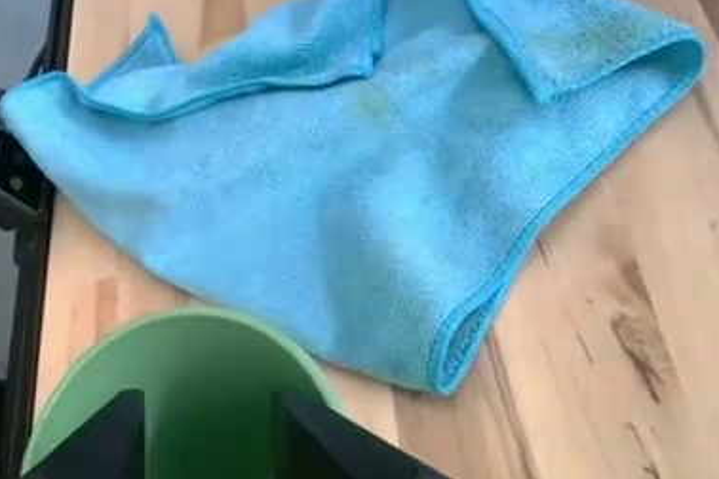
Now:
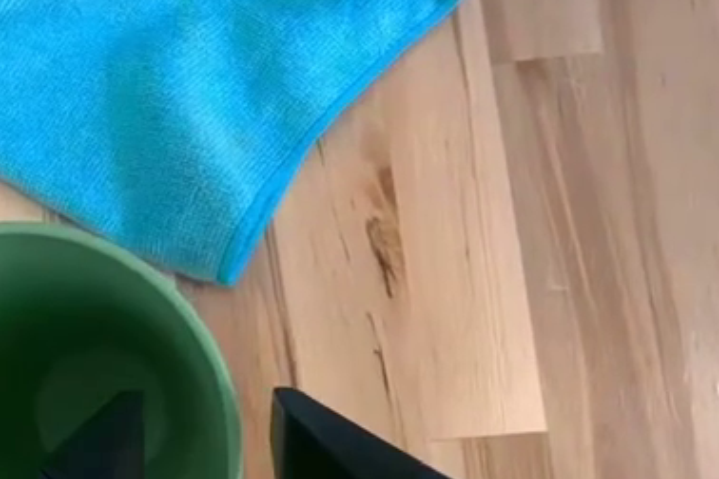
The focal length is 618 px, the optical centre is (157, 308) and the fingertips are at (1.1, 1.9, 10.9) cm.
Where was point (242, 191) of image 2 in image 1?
[445, 296]
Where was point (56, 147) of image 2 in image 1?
[275, 281]
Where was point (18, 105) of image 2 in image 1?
[243, 250]
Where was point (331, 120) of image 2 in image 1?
[547, 221]
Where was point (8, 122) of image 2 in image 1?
[235, 265]
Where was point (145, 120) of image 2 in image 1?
[350, 247]
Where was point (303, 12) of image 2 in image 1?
[503, 127]
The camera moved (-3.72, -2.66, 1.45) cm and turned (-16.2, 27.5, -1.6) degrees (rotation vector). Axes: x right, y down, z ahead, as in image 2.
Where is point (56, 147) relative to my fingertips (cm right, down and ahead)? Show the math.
In image 1: (275, 281)
Lens distortion: small
Corrected for the turn = (275, 281) rotated by (16.2, -27.5, 1.6) degrees = (-29, 91)
Disparity in x = -29 − 56 = -85 px
Pixels from centre = -29 − 157 = -186 px
Depth = (focal length × move right − pixels from centre × move ahead) / disparity = (618 × (-3.72) − (-186) × 1.45) / (-85) = (-2298.96 − (-269.7)) / (-85) = -2029.26 / (-85) = 23.9 cm
Right of the camera = (x − centre x) × depth / focal length = (56 − 157) × 23.9 / 618 = -3.9 cm
Down from the camera = (y − centre y) × depth / focal length = (147 − 308) × 23.9 / 618 = -6.2 cm
Offset = (right, down, depth) − fingertips = (-3.9, -6.2, 23.9) − (1.1, 1.9, 10.9) = (-5.0, -8.1, 13.0) cm
Is that point where the fingertips would close? no
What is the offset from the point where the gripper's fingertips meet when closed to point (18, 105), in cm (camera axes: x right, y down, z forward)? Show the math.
In image 1: (243, 250)
Lens distortion: small
Corrected for the turn = (243, 250) rotated by (16.2, -27.5, 1.6) degrees = (-65, 50)
Disparity in x = -65 − 18 = -83 px
Pixels from centre = -65 − 157 = -222 px
Depth = (focal length × move right − pixels from centre × move ahead) / disparity = (618 × (-3.72) − (-222) × 1.45) / (-83) = (-2298.96 − (-321.9)) / (-83) = -1977.06 / (-83) = 23.8 cm
Right of the camera = (x − centre x) × depth / focal length = (18 − 157) × 23.8 / 618 = -5.4 cm
Down from the camera = (y − centre y) × depth / focal length = (105 − 308) × 23.8 / 618 = -7.8 cm
Offset = (right, down, depth) − fingertips = (-5.4, -7.8, 23.8) − (1.1, 1.9, 10.9) = (-6.5, -9.7, 12.9) cm
Is that point where the fingertips would close? no
